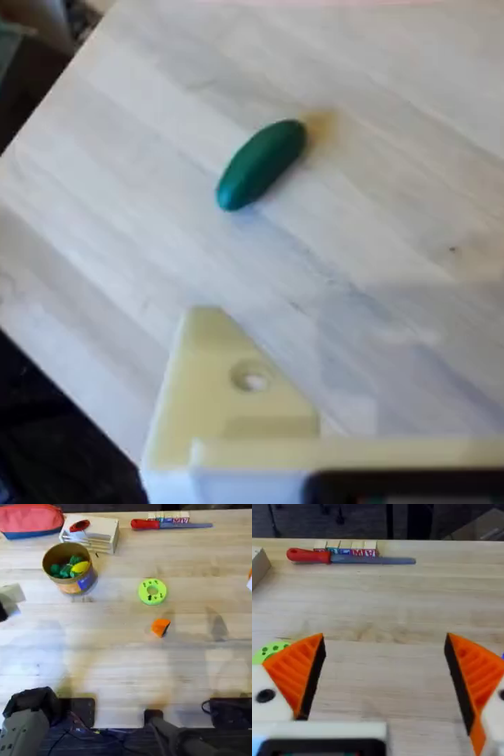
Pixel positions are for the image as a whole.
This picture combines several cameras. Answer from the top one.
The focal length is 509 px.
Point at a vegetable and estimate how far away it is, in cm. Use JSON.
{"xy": [260, 162], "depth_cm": 40.4}
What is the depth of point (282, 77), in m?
0.443
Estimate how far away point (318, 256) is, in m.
0.402
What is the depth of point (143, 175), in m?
0.451
